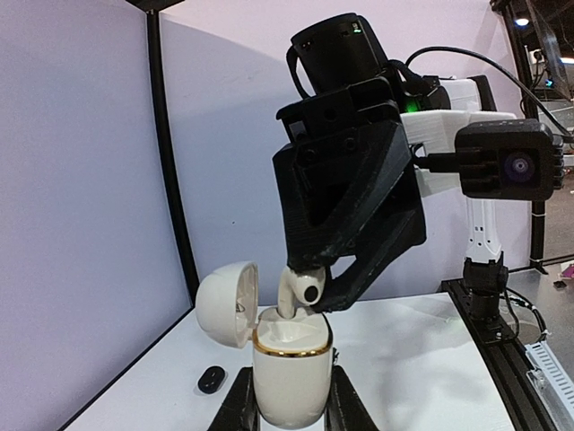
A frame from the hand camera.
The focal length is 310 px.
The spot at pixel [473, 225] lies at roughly 18 in from the camera.
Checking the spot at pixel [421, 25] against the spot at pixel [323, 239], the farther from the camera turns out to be the spot at pixel [421, 25].
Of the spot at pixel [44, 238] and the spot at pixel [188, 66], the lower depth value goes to the spot at pixel [44, 238].
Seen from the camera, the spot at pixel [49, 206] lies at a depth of 18 in.
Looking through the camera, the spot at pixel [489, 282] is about 18 in away.
